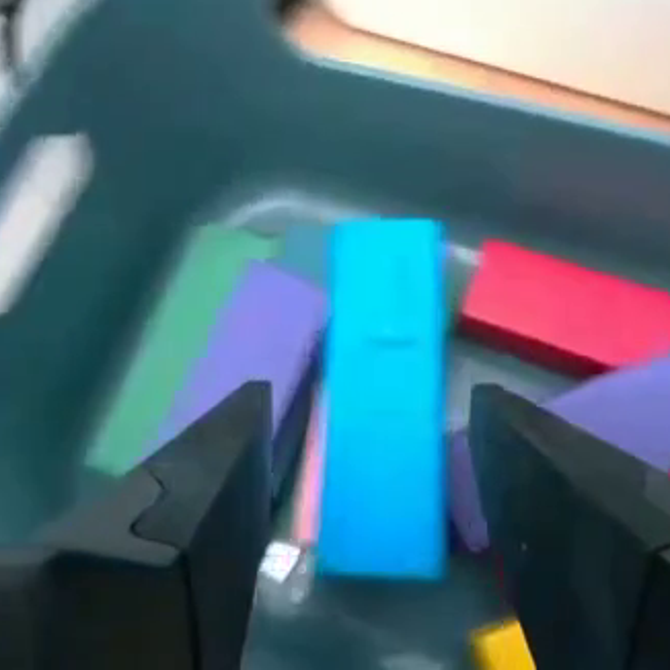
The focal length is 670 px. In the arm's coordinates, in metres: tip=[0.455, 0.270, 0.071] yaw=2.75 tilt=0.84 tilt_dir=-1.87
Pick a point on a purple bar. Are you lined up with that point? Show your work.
Purple bar: pixel (247, 350)
Going straight down, the gripper lands at: (376, 457)
Offset right in the picture ≈ -0.029 m
Offset up in the picture ≈ 0.028 m
Picture right, in the arm's axes = (cos(yaw), sin(yaw)) = (cos(2.75), sin(2.75)) = (-0.924, 0.382)
Picture up, in the arm's axes = (-sin(yaw), cos(yaw)) = (-0.382, -0.924)
Move = offset right · picture right + offset up · picture up = -0.029 · (-0.924, 0.382) + 0.028 · (-0.382, -0.924) = (0.016, -0.037) m
New position = tip + move = (0.455, 0.270) + (0.016, -0.037) = (0.471, 0.233) m
Distance to move = √(0.016² + (-0.037)²) = 0.040 m
Lined up (within 0.02 m)? 0.040 ≥ 0.02, so no
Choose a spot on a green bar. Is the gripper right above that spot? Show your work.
Green bar: pixel (179, 321)
Going straight down, the gripper lands at: (376, 457)
Offset right in the picture ≈ -0.051 m
Offset up in the picture ≈ 0.044 m
Picture right, in the arm's axes = (cos(yaw), sin(yaw)) = (cos(2.75), sin(2.75)) = (-0.924, 0.382)
Picture up, in the arm's axes = (-sin(yaw), cos(yaw)) = (-0.382, -0.924)
Move = offset right · picture right + offset up · picture up = -0.051 · (-0.924, 0.382) + 0.044 · (-0.382, -0.924) = (0.030, -0.060) m
New position = tip + move = (0.455, 0.270) + (0.030, -0.060) = (0.485, 0.210) m
Distance to move = √(0.030² + (-0.060)²) = 0.067 m
Lined up (within 0.02 m)? 0.067 ≥ 0.02, so no
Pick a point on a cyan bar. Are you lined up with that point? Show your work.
Cyan bar: pixel (387, 393)
Going straight down, the gripper lands at: (376, 457)
Offset right in the picture ≈ 0.003 m
Offset up in the picture ≈ 0.012 m
Picture right, in the arm's axes = (cos(yaw), sin(yaw)) = (cos(2.75), sin(2.75)) = (-0.924, 0.382)
Picture up, in the arm's axes = (-sin(yaw), cos(yaw)) = (-0.382, -0.924)
Move = offset right · picture right + offset up · picture up = 0.003 · (-0.924, 0.382) + 0.012 · (-0.382, -0.924) = (-0.007, -0.010) m
New position = tip + move = (0.455, 0.270) + (-0.007, -0.010) = (0.448, 0.260) m
Distance to move = √((-0.007)² + (-0.010)²) = 0.012 m
Lined up (within 0.02 m)? 0.012 < 0.02, so yes
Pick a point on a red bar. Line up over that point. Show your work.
Red bar: pixel (584, 311)
Going straight down, the gripper lands at: (376, 457)
Offset right in the picture ≈ 0.052 m
Offset up in the picture ≈ 0.041 m
Picture right, in the arm's axes = (cos(yaw), sin(yaw)) = (cos(2.75), sin(2.75)) = (-0.924, 0.382)
Picture up, in the arm's axes = (-sin(yaw), cos(yaw)) = (-0.382, -0.924)
Move = offset right · picture right + offset up · picture up = 0.052 · (-0.924, 0.382) + 0.041 · (-0.382, -0.924) = (-0.064, -0.018) m
New position = tip + move = (0.455, 0.270) + (-0.064, -0.018) = (0.391, 0.252) m
Distance to move = √((-0.064)² + (-0.018)²) = 0.066 m
Already lined up (within 0.02 m)? 0.066 ≥ 0.02, so no
